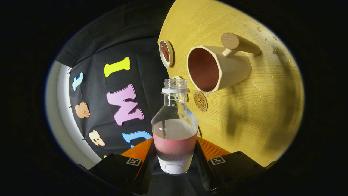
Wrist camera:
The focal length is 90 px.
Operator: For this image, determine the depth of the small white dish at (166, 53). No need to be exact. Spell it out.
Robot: forty-nine centimetres
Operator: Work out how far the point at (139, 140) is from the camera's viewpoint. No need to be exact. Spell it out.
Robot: seventy-four centimetres
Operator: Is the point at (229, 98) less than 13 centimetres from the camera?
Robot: no
